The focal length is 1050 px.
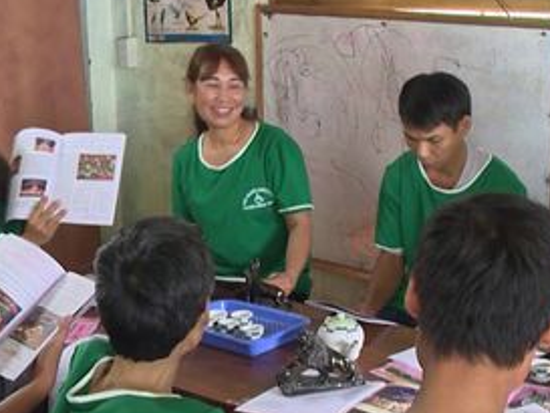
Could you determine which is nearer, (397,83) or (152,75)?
(397,83)

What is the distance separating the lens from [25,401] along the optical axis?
1.93 metres

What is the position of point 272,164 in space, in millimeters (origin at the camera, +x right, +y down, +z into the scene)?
(-5, -121, 3037)

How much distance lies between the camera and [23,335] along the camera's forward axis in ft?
6.83

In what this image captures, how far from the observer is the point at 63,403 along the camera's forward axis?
1.63 metres

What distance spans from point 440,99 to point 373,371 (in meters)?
0.83

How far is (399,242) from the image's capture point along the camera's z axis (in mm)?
2984

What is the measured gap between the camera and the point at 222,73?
9.59 ft

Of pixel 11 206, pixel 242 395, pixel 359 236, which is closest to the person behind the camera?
pixel 242 395

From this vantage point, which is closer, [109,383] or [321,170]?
[109,383]

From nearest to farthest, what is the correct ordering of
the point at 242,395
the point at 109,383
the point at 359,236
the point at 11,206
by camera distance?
the point at 109,383, the point at 242,395, the point at 11,206, the point at 359,236

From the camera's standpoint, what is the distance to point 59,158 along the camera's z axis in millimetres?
3109

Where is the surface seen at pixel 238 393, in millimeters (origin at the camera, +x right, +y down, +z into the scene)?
(-70, 360, 2008)

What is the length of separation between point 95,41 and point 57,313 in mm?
2305

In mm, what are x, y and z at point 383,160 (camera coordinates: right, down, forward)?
(365, -155, 3529)

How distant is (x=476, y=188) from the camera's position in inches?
110

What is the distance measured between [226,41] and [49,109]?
2.40 feet

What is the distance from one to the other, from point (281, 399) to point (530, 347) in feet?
2.87

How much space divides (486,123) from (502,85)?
128mm

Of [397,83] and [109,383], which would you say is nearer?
[109,383]

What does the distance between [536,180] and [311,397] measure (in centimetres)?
148

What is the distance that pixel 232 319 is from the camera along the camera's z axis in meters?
2.36

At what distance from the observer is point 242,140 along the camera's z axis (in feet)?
10.0
